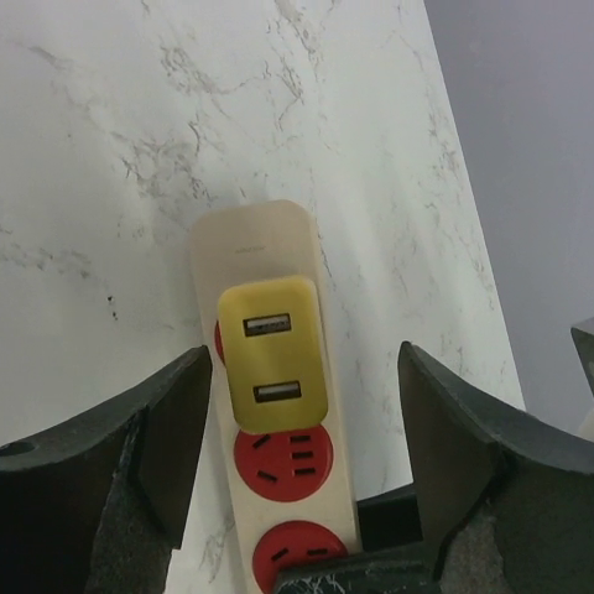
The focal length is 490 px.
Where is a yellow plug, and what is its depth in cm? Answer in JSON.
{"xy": [269, 318], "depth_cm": 13.4}
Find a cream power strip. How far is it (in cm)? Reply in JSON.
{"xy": [255, 254], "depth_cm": 16.8}
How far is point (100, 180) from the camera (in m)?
0.172
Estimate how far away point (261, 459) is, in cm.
17.5
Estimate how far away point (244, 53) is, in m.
0.225
